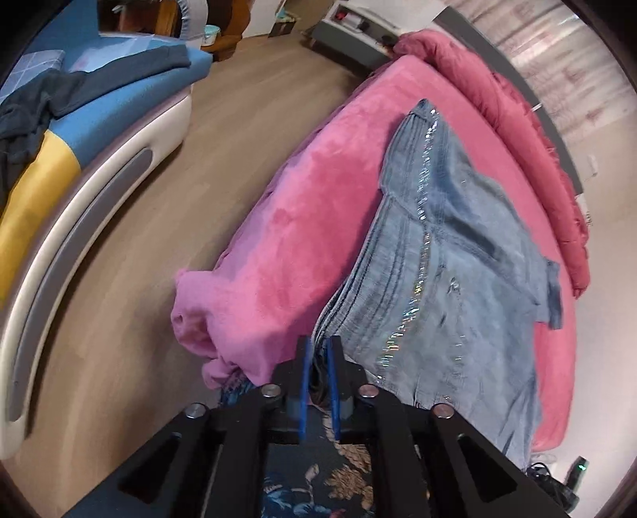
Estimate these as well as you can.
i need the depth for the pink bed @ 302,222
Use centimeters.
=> 17.4 cm
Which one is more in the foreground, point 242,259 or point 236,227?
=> point 242,259
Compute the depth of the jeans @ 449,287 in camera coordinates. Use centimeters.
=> 18.5 cm
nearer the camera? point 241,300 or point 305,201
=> point 241,300
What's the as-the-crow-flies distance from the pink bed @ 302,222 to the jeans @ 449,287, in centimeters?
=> 13.2 cm
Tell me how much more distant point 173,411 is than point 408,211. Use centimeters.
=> 26.0 cm
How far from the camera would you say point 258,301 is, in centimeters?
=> 15.1 cm
